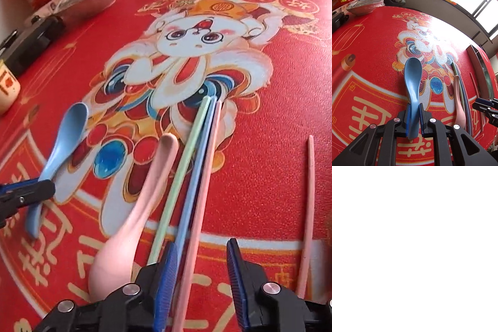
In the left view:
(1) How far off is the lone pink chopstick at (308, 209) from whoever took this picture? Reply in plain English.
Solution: About 124 millimeters from the camera.
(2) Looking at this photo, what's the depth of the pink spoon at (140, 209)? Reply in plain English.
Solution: Roughly 160 millimeters.
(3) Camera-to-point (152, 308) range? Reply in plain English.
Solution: About 66 millimeters.
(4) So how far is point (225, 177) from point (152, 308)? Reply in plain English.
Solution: That's roughly 113 millimeters.
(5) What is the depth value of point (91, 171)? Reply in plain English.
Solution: Roughly 201 millimeters.
